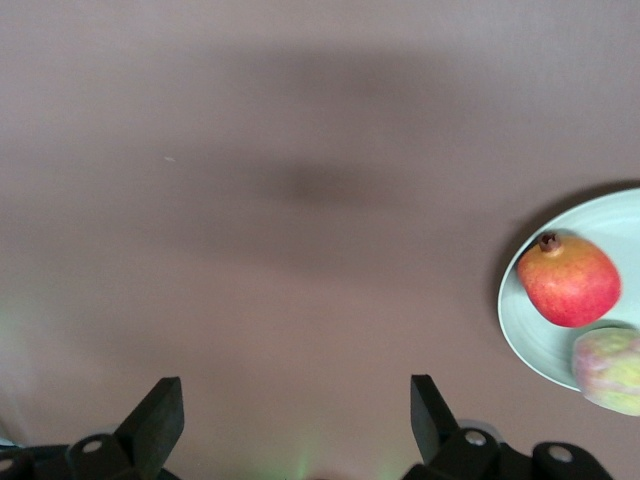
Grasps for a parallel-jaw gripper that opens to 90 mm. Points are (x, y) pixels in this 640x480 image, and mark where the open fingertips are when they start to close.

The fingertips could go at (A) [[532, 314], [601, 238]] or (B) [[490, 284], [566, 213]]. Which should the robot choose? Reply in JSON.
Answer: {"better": "A", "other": "slips"}

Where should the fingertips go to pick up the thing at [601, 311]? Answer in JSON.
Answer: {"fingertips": [[515, 295], [625, 257]]}

